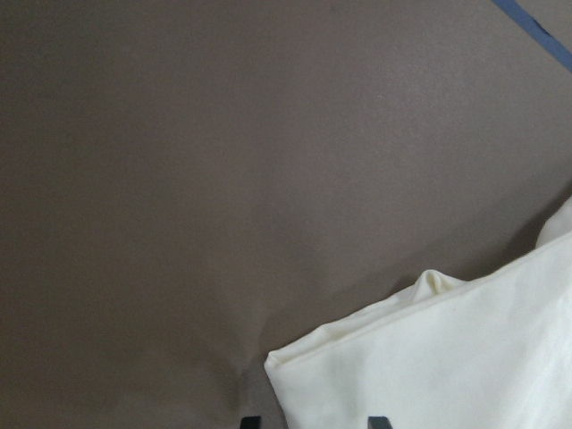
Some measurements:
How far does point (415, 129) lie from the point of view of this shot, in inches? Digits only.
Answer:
7.9
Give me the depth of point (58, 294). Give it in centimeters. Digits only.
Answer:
14.9
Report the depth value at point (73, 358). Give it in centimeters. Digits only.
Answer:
15.0
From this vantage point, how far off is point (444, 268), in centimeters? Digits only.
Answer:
20.4
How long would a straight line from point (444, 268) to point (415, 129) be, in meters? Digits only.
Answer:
0.069
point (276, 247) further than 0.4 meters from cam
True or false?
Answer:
false
